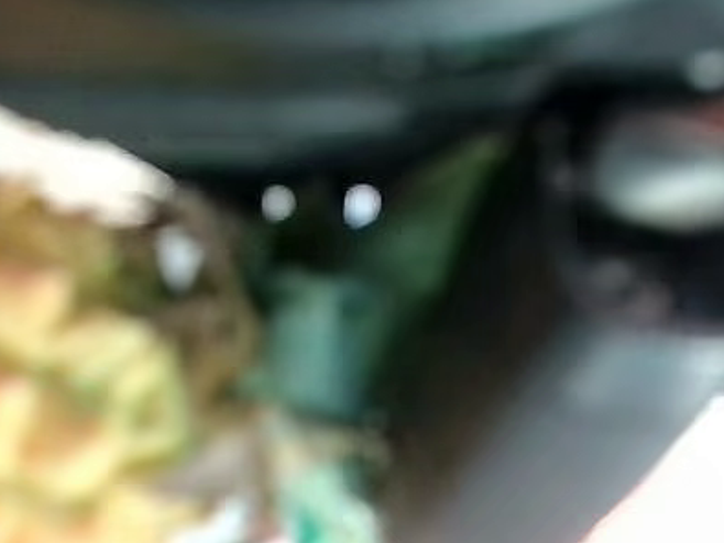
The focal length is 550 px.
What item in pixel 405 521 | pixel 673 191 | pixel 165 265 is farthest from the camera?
pixel 165 265

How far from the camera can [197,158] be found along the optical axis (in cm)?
6.6

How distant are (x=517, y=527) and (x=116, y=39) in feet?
0.217

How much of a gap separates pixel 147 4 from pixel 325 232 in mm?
30

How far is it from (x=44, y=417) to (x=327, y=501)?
0.167 feet

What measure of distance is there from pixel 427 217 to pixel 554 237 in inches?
0.70

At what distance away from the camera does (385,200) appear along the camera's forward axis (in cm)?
6.6

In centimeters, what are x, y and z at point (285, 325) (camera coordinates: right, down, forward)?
(-1.0, 0.7, 7.5)

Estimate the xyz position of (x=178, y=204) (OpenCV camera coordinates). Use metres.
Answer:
(-0.032, -0.011, 0.099)

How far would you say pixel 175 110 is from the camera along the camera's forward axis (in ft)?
0.197

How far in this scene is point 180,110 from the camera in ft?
0.197

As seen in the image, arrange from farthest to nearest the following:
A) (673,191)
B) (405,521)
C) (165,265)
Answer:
(165,265) → (405,521) → (673,191)

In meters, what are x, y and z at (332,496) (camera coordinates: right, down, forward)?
(-0.005, 0.036, 0.085)

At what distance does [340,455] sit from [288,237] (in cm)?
3.3

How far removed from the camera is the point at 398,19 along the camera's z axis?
0.050 metres

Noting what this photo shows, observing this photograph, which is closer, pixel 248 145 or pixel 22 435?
pixel 248 145

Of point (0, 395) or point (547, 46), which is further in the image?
point (0, 395)

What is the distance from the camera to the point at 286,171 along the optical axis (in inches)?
2.66

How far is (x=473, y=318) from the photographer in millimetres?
57

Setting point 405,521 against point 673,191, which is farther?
point 405,521

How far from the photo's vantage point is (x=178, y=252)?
0.376 ft

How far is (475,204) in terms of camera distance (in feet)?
0.186
